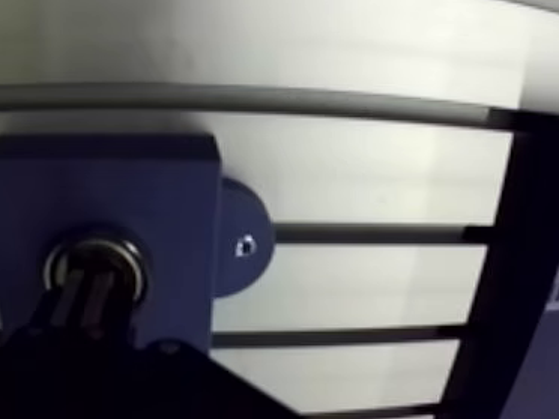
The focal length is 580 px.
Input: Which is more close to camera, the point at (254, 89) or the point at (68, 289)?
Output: the point at (68, 289)
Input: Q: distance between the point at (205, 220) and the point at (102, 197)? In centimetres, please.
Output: 3.2 centimeters
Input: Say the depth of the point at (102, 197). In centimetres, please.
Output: 16.9 centimeters
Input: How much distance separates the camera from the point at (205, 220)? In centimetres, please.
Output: 17.8 centimeters
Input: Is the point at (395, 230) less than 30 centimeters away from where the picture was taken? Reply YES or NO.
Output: YES
